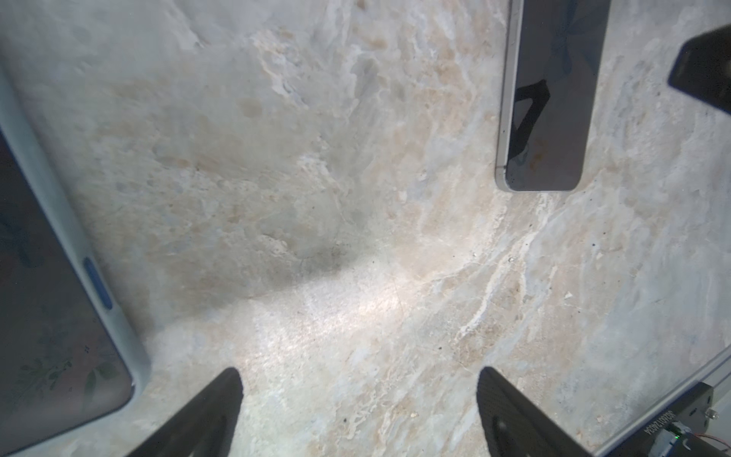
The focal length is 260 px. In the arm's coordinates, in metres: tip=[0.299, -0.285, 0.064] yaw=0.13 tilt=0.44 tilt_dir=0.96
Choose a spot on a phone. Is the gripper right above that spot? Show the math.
Phone: at (557, 31)
Where the gripper would land: (327, 317)
Error right in the image ≈ 0.138 m
Error up in the image ≈ 0.153 m
Image right, in the arm's axes = (cos(yaw), sin(yaw)) = (cos(0.13), sin(0.13)) = (0.992, 0.130)
Image up, in the arm's axes = (-sin(yaw), cos(yaw)) = (-0.130, 0.992)
Move = error right × image right + error up × image up = 0.138 × (0.992, 0.130) + 0.153 × (-0.130, 0.992) = (0.117, 0.170) m
Target = tip + move = (0.299, -0.285) + (0.117, 0.170) = (0.416, -0.115) m
Length of the move = √(0.117² + 0.170²) = 0.206 m
Lined up (within 0.02 m)? 0.206 ≥ 0.02, so no
